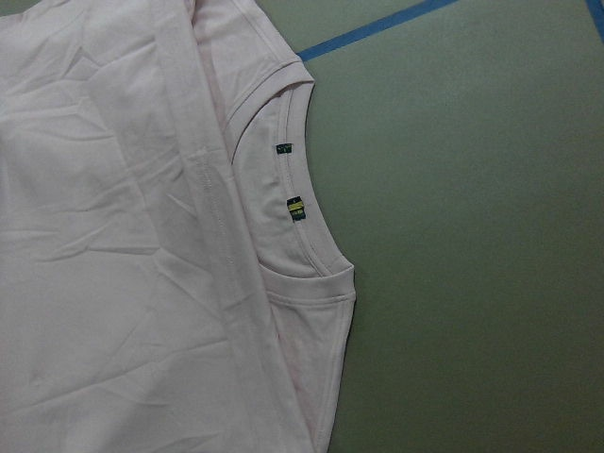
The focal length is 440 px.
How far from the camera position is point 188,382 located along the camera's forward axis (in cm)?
34.9

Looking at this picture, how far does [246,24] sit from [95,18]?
0.535 feet

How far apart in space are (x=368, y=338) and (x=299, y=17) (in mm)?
264

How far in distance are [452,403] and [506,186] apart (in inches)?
6.06

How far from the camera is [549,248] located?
0.958 feet

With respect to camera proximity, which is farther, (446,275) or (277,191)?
(277,191)

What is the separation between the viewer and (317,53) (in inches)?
13.97

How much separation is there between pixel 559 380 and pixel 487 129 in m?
0.175

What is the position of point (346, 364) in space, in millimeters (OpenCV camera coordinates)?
(32, 102, 320)

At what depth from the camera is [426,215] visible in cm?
31.6

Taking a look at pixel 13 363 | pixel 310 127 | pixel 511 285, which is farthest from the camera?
pixel 13 363

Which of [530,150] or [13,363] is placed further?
[13,363]

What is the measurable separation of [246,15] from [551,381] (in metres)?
0.364

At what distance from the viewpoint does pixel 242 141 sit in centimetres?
36.2

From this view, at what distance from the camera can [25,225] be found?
411 mm

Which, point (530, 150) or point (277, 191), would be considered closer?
point (530, 150)

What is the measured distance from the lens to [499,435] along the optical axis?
28.7 cm

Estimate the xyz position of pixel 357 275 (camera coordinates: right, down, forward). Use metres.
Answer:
(0.040, 0.037, 0.325)

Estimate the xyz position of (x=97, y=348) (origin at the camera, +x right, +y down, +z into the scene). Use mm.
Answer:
(-176, 106, 374)

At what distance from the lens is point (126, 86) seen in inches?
15.79

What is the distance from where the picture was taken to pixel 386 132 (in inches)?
13.06

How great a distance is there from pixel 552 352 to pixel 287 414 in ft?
0.619

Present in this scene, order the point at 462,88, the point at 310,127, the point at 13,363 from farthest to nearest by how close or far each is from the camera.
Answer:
the point at 13,363 > the point at 310,127 > the point at 462,88
